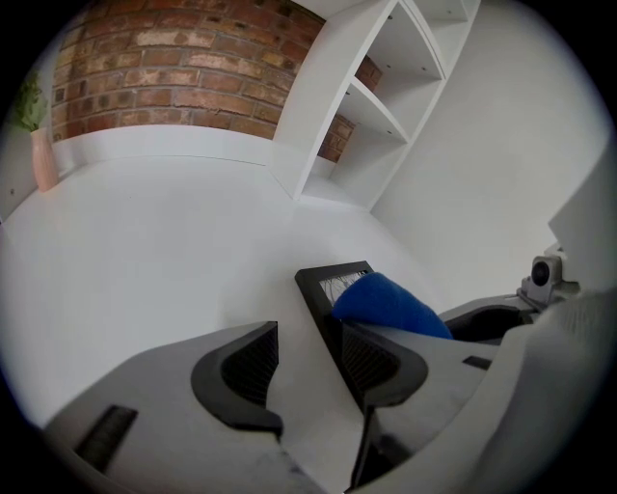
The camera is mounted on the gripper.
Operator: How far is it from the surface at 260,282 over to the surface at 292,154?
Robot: I'd say 27.9 centimetres.
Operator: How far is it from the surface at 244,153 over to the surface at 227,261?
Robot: I'd say 38.0 centimetres.
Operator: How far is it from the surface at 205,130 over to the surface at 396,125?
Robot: I'd say 47.4 centimetres.
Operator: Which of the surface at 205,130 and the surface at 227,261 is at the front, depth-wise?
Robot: I'd say the surface at 227,261.
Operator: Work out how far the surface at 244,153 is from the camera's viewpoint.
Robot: The camera is 36.0 centimetres from the surface at 244,153.
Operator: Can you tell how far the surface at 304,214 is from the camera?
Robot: It's 26.0 centimetres away.
